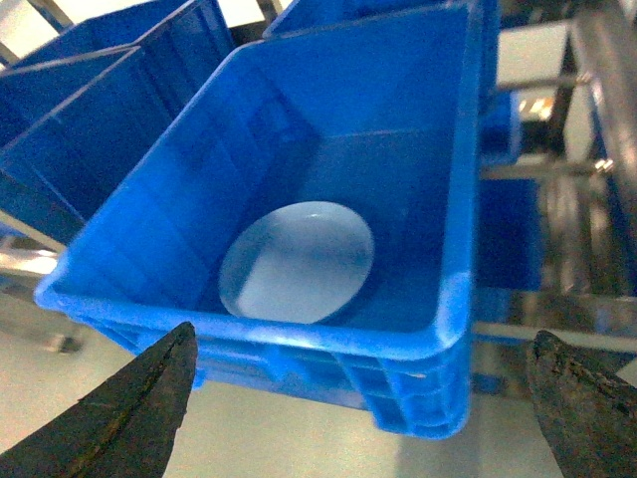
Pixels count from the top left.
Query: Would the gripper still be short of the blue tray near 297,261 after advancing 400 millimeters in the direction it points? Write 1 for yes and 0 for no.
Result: 0
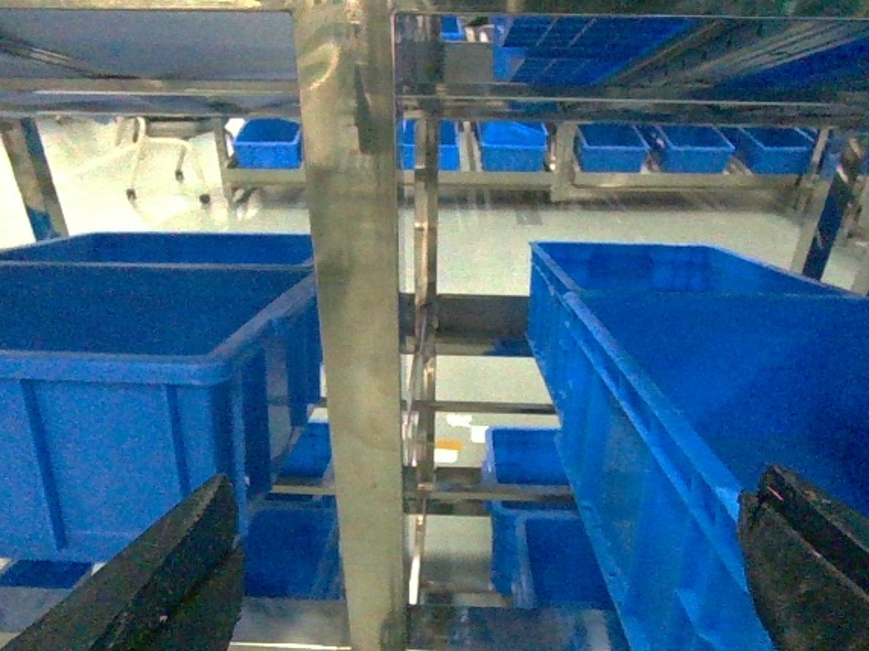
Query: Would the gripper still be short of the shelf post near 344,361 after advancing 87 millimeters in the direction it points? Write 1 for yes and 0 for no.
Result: 1
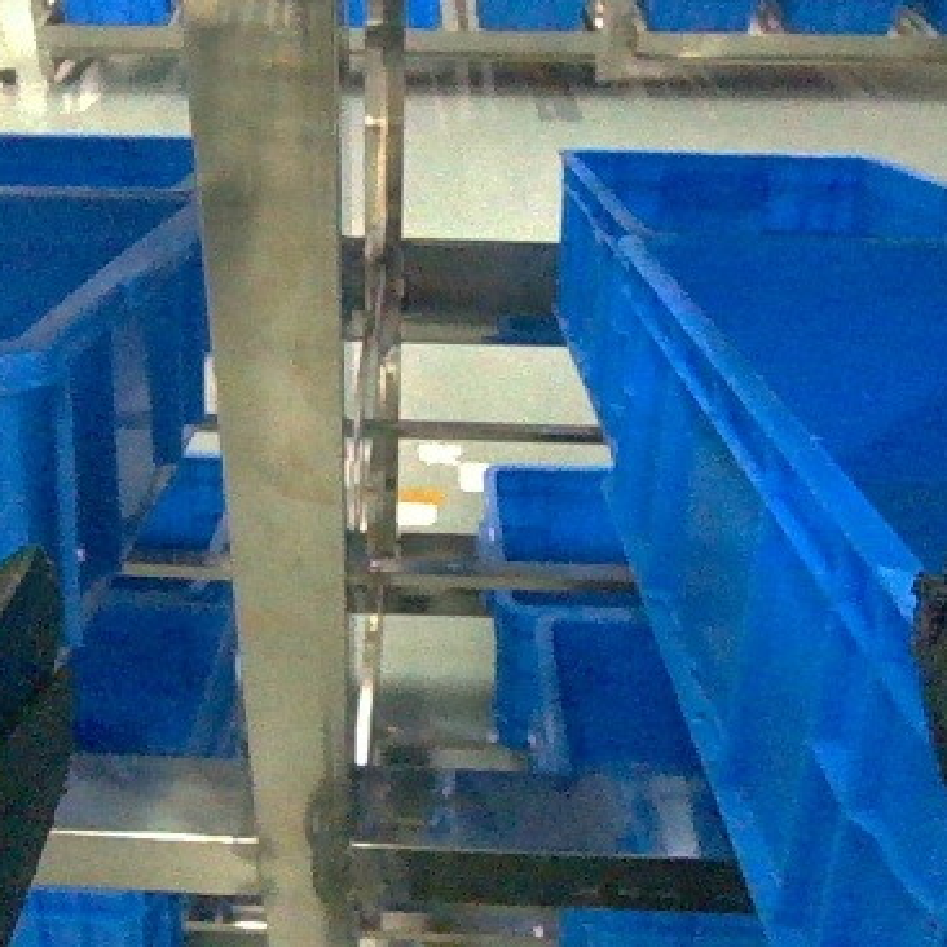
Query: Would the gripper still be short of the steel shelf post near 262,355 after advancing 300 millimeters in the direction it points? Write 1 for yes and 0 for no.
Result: 0
